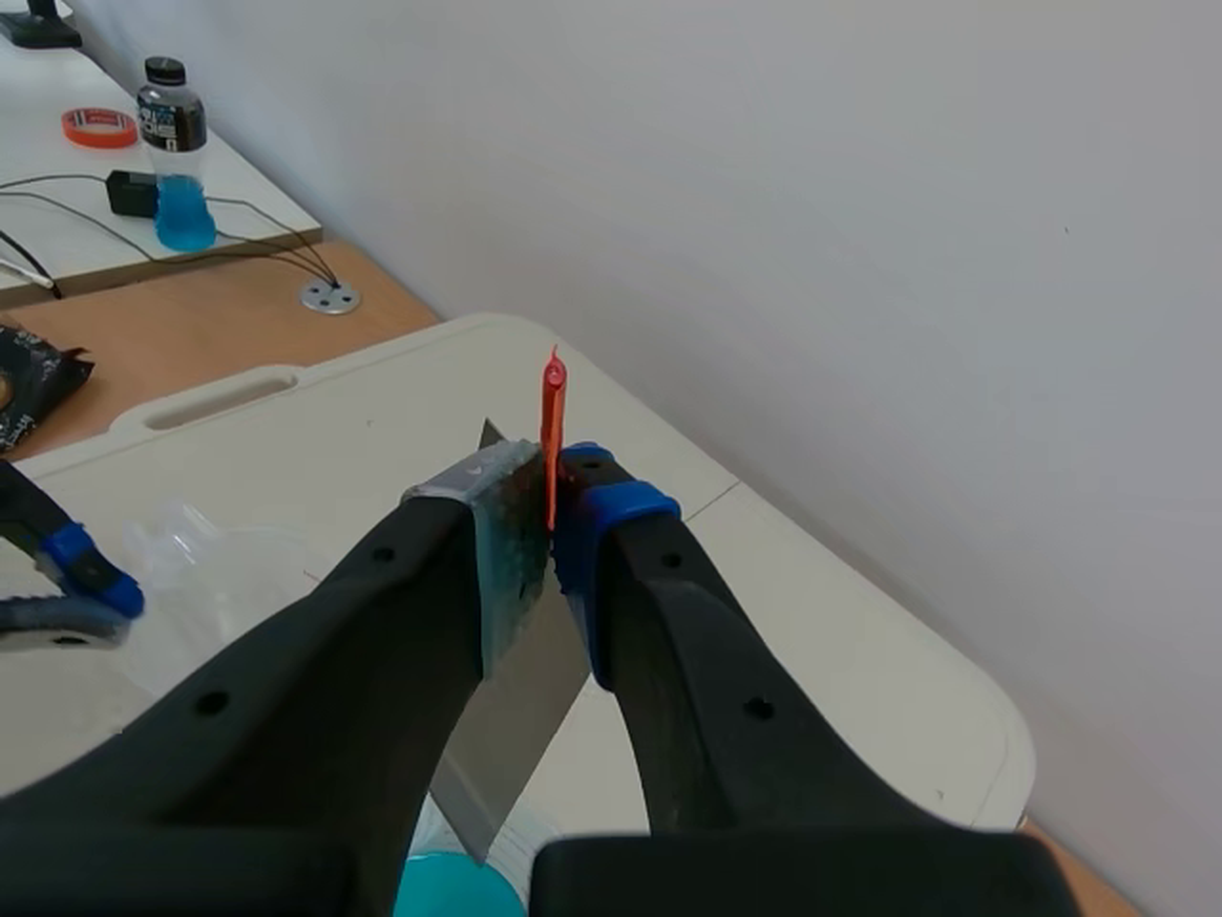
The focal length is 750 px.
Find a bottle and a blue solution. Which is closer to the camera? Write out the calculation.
Bottle: pixel (172, 109), depth: about 83.1 cm
Blue solution: pixel (184, 220), depth: about 94.4 cm
Comparison: 83.1 < 94.4
Closer to the camera: bottle
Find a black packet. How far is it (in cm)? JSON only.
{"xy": [41, 373], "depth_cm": 72.0}
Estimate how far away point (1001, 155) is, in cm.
51.0
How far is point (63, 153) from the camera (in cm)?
102.2
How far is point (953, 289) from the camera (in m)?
0.566
